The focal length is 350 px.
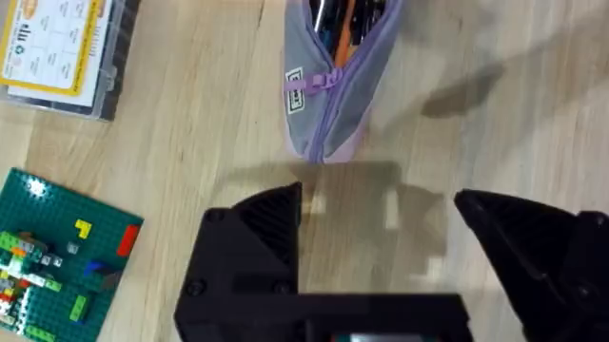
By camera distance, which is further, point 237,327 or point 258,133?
point 258,133

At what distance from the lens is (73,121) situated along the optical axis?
0.38m

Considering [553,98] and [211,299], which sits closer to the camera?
[211,299]

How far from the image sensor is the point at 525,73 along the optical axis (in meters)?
0.36

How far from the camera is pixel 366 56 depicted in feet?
0.90

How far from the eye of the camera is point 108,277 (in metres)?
0.34

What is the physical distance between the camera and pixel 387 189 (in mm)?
357

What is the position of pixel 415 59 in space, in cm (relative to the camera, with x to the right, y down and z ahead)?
(11.9, -12.1, 36.4)

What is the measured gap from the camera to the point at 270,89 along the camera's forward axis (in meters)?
0.37

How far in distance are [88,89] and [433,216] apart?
0.37 m

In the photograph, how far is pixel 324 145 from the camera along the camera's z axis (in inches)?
12.09

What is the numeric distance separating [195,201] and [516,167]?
1.092ft

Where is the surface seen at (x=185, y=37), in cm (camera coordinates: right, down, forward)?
(-12.8, -15.1, 38.1)

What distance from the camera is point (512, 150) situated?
35.3 cm

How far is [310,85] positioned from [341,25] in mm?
85

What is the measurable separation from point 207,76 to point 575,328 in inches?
14.16

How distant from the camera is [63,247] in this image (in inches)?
14.50

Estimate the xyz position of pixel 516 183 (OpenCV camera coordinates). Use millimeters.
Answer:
(217, 9, 350)

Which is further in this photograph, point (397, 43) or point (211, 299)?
point (397, 43)

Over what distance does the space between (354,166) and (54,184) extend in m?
0.32

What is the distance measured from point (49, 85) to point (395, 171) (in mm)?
360
